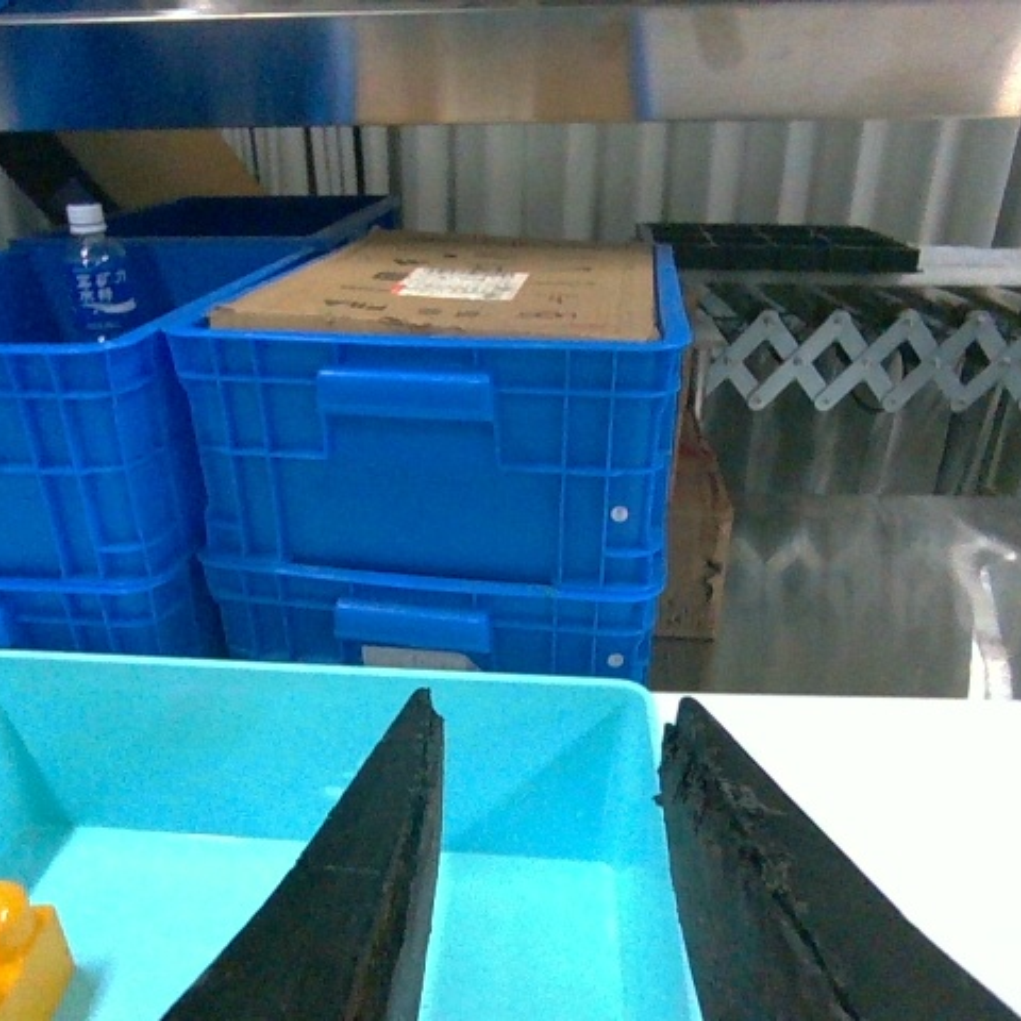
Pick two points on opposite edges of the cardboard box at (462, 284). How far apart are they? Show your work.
Physical span: about 28.2 cm
Endpoints: (278, 279), (655, 291)
Span in the image = sqrt((655 - 278)^2 + (291 - 279)^2) = 377 px
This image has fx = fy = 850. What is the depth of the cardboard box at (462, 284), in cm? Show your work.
Depth = focal length * physical span / span in the image = 850 * 28.2 / 377 = 63.6 cm
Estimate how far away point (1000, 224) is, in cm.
176.0
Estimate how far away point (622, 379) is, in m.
0.483
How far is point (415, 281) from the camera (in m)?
0.677
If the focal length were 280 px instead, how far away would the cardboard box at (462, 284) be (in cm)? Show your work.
Depth = focal length * physical span / span in the image = 280 * 28.2 / 377 = 20.9 cm
